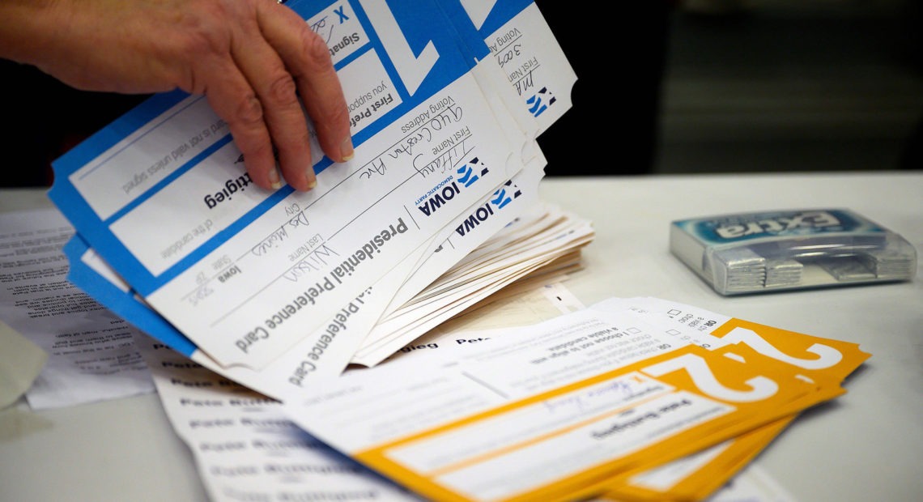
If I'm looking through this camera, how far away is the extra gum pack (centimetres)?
About 34.6 centimetres
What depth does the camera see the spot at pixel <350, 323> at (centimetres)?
About 30.1 centimetres
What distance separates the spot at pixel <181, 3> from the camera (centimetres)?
About 28.0 centimetres
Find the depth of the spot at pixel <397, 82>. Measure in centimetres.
About 32.0 centimetres
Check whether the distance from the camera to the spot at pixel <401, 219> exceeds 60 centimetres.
No
